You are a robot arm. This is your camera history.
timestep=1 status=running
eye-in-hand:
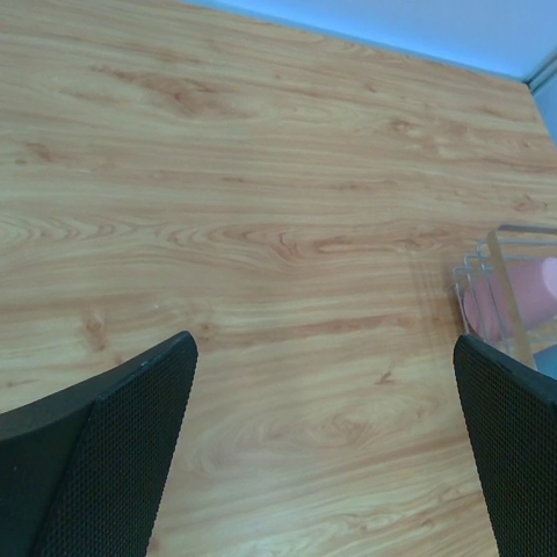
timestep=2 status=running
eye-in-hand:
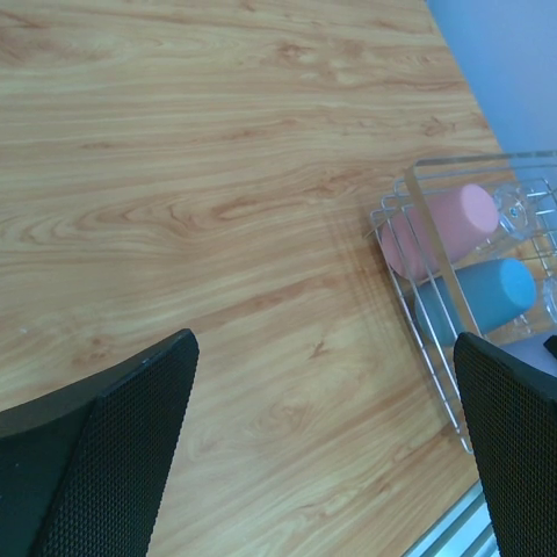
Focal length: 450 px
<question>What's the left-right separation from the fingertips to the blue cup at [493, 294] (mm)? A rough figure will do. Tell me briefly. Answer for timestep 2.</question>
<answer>Approximately 151 mm to the right.</answer>
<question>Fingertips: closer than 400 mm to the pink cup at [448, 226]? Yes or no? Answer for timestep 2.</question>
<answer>yes</answer>
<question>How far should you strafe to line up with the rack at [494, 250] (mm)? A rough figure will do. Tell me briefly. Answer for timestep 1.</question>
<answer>Probably 176 mm to the right.</answer>
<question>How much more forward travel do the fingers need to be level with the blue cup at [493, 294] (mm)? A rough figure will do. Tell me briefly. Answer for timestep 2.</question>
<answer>The blue cup at [493, 294]: 180 mm.</answer>
